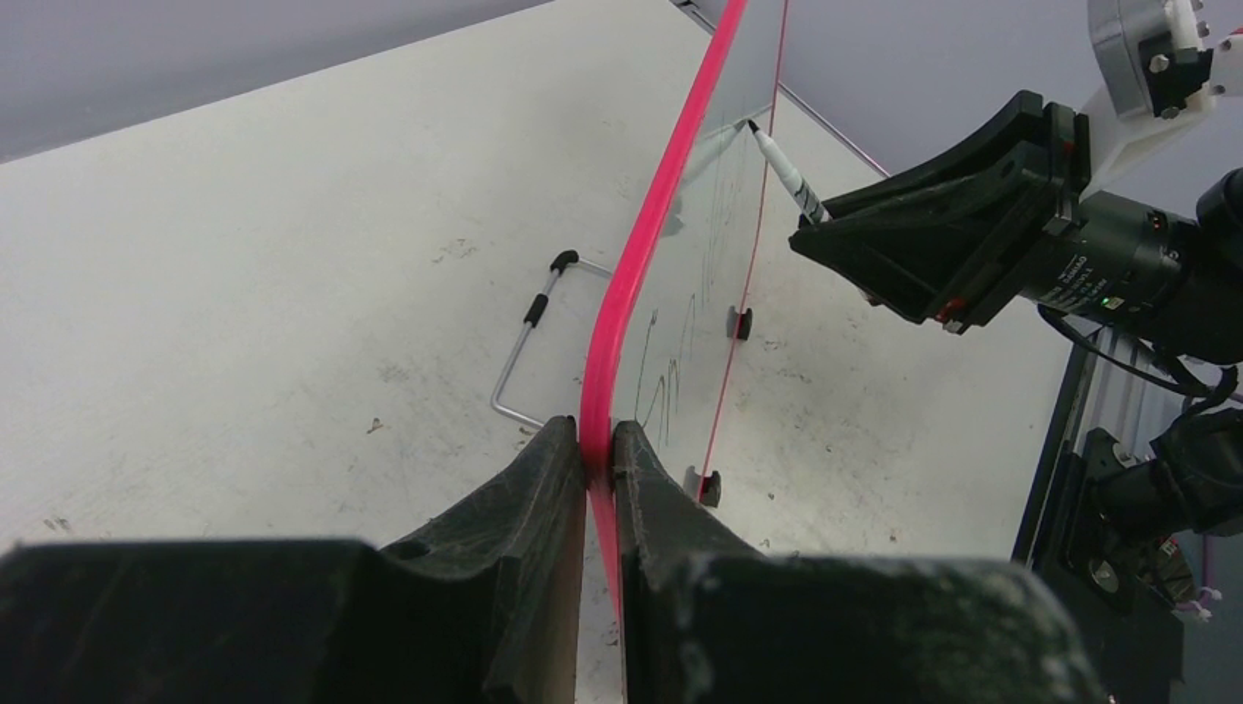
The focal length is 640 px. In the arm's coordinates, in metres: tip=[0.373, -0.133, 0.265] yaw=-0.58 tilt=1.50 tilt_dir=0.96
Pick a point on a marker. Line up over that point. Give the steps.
Marker: pixel (792, 179)
Spot straight below the gripper: (444, 637)
Gap right in the picture ≈ 0.114 m
Gap up in the picture ≈ 0.191 m
Picture right, in the arm's axes = (cos(yaw), sin(yaw)) = (cos(-0.58), sin(-0.58)) = (0.836, -0.548)
Picture up, in the arm's axes = (-sin(yaw), cos(yaw)) = (0.548, 0.836)
Move = gap right × picture right + gap up × picture up = 0.114 × (0.836, -0.548) + 0.191 × (0.548, 0.836) = (0.200, 0.097) m
Target = tip + move = (0.373, -0.133) + (0.200, 0.097) = (0.573, -0.036) m
Distance to move = √(0.200² + 0.097²) = 0.222 m
Lined up before the move (within 0.02 m)? 0.222 ≥ 0.02, so no
